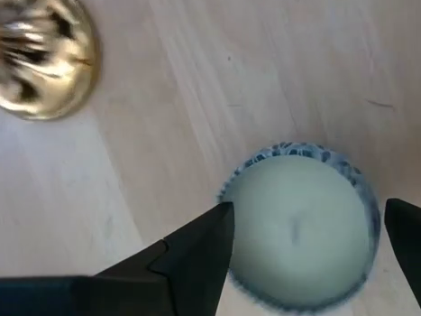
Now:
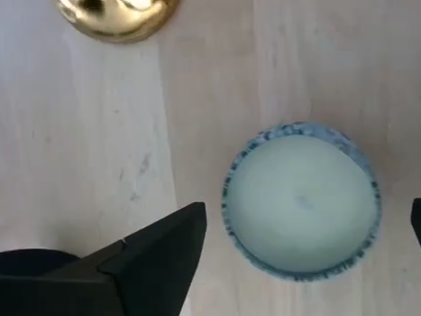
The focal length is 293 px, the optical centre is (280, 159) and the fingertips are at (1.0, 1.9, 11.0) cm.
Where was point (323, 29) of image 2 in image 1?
[235, 54]
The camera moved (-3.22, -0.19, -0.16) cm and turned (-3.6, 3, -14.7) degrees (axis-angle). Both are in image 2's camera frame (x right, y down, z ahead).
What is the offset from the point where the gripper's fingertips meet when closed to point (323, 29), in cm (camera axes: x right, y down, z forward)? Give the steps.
Match in image 1: (235, 54)
Lens distortion: small
Without the rotation = (235, 54) rotated by (3.6, -3, 14.7) degrees = (250, 22)
Parallax in x = 250 - 323 = -73 px
Pixels from centre = 250 - 280 = -30 px
Depth = (focal length * move right - pixels from centre * move ahead) / parallax = (293 * (-3.22) - (-30) * (-0.16)) / (-73) = (-943.46 - 4.8) / (-73) = -948.26 / (-73) = 13.0 cm
Right of the camera = (x - centre x) * depth / focal length = (323 - 280) * 13.0 / 293 = 1.9 cm
Down from the camera = (y - centre y) * depth / focal length = (29 - 159) * 13.0 / 293 = -5.8 cm
Offset = (right, down, depth) - fingertips = (1.9, -5.8, 13.0) - (1.0, 1.9, 11.0) = (0.9, -7.7, 2.0) cm
Between the fingers? no
